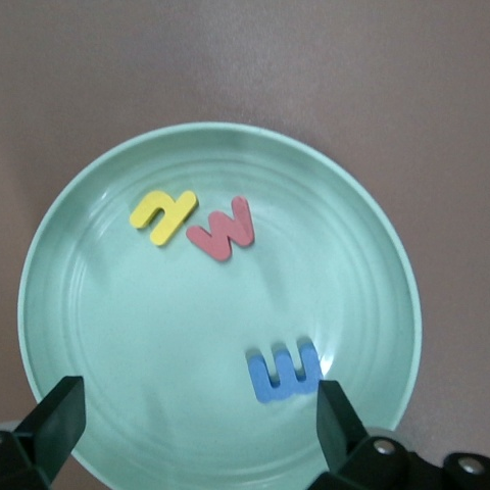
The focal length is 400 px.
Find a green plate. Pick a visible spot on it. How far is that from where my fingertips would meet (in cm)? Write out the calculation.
Where the fingertips would meet: pixel (201, 398), depth ~ 16.4 cm
Green plate: pixel (153, 337), depth ~ 21.9 cm
Forward = object depth - fingertip depth = 21.9 - 16.4 = 5.5 cm
Right of the fingertips ~ -3.0 cm
Down from the fingertips ~ -1.3 cm
Total distance = sqrt(forward**2 + right**2 + down**2) = sqrt(5.5**2 + (-3.0)**2 + (-1.3)**2) = 6.4 cm
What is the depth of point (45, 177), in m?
0.226
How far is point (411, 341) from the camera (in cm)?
18.2
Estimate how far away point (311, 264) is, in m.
0.206
